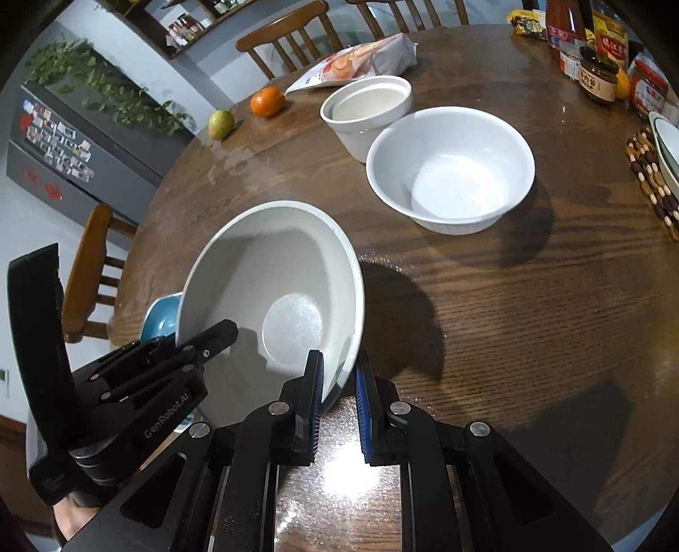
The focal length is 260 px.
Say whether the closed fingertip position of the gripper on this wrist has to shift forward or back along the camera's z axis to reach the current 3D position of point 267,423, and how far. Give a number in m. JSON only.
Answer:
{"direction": "back", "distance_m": 0.059}

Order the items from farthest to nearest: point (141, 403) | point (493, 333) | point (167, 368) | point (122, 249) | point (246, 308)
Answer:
point (122, 249) → point (246, 308) → point (493, 333) → point (167, 368) → point (141, 403)

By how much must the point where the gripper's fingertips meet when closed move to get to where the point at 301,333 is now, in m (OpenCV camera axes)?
(-0.027, -0.006, 0.056)

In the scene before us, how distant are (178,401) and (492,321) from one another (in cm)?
18.3

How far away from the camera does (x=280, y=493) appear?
16.0 centimetres

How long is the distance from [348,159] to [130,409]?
0.910ft

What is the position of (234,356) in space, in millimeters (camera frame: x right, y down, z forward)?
(-77, 50, 182)

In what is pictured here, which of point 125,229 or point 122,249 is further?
point 122,249

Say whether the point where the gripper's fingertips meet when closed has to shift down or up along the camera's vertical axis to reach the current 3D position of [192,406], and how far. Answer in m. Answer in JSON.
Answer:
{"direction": "down", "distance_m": 0.020}

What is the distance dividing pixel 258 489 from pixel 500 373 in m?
0.148

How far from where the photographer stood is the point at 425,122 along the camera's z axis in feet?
0.561

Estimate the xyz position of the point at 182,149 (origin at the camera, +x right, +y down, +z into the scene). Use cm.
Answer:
(-88.6, -81.0, 114.8)

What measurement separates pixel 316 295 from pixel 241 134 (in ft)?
1.352

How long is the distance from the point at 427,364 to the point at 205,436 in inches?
5.30

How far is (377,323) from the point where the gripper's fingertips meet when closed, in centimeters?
5.9

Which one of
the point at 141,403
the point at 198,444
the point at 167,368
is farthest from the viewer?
the point at 167,368

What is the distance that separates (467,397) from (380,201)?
16.7cm

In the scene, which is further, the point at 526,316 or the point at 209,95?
the point at 209,95

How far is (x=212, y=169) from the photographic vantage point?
1.321ft

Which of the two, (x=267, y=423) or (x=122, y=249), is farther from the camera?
(x=122, y=249)

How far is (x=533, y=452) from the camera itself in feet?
0.340

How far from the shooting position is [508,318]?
0.465 feet

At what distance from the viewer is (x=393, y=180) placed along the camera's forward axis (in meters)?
0.185

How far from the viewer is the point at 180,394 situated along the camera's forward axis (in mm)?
100

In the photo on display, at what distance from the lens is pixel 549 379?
0.116m

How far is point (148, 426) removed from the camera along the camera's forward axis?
3.11 inches

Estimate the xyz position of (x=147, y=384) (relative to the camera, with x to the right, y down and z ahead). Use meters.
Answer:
(-0.100, 0.050, 0.105)
